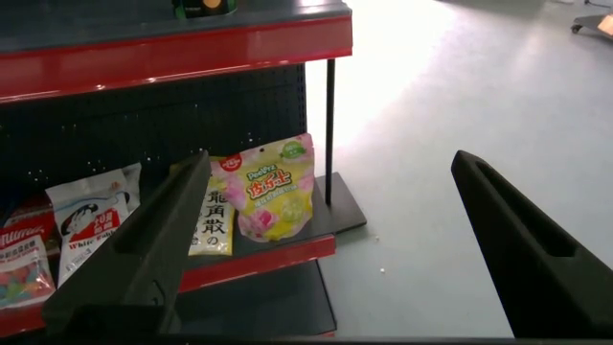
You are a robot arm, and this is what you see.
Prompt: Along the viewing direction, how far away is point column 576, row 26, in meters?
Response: 2.427

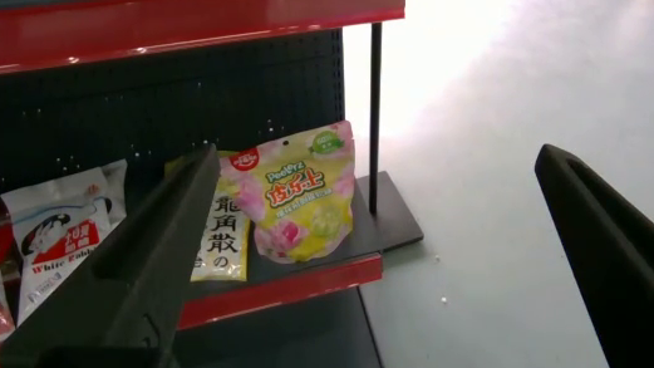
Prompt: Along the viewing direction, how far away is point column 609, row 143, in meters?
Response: 1.527

